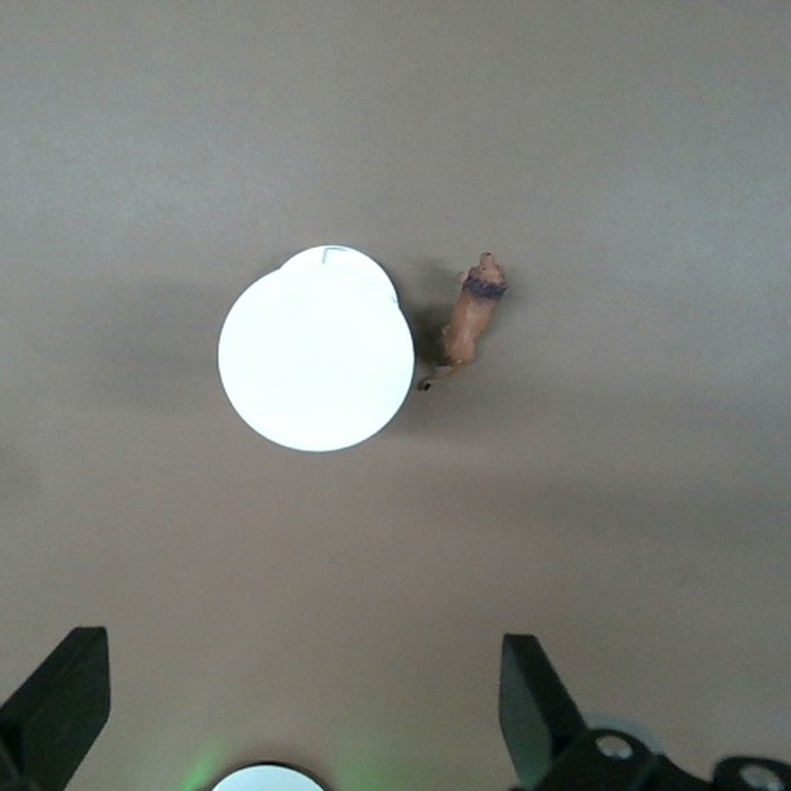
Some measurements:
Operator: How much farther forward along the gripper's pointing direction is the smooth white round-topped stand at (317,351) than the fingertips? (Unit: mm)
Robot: 233
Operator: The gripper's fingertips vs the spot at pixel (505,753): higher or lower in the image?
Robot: higher
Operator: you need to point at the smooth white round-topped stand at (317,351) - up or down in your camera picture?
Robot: up
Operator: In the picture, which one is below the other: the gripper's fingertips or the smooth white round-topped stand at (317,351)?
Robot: the gripper's fingertips
